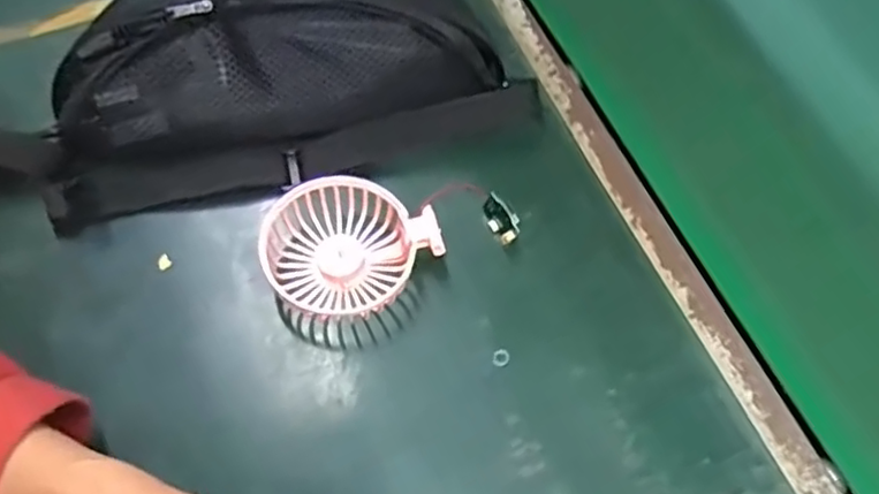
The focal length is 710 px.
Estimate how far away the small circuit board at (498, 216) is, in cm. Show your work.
Edges: (483, 201), (516, 240)
Actual span: about 3.2 cm
Apparent span = sqrt((516 - 483)^2 + (240 - 201)^2) = 51 px
Depth = focal length * actual span / apparent span = 710 * 3.2 / 51 = 44.5 cm
